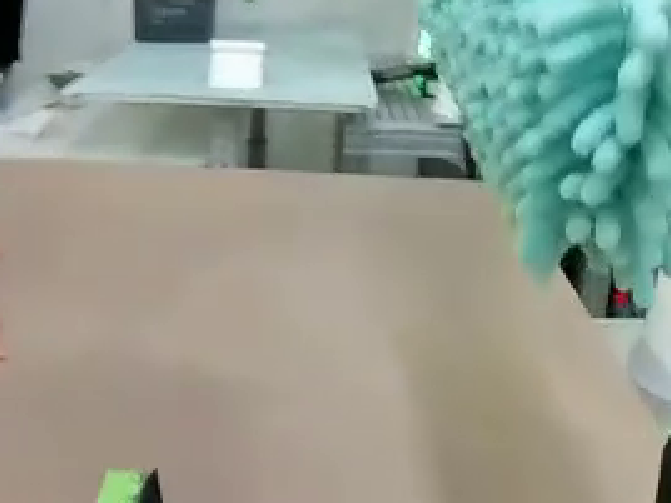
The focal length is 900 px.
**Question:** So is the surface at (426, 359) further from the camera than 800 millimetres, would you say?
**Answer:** no

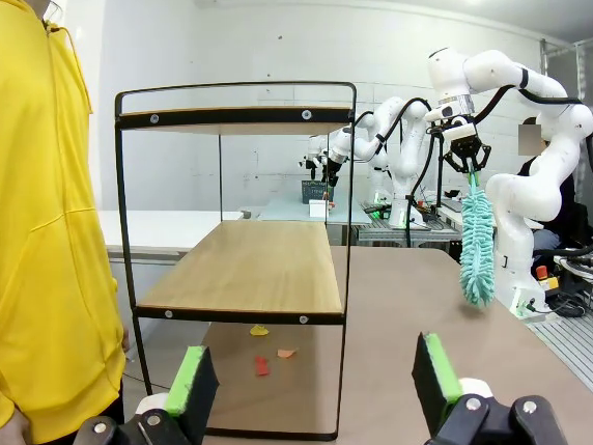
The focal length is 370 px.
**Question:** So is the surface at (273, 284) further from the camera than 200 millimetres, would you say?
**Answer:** yes

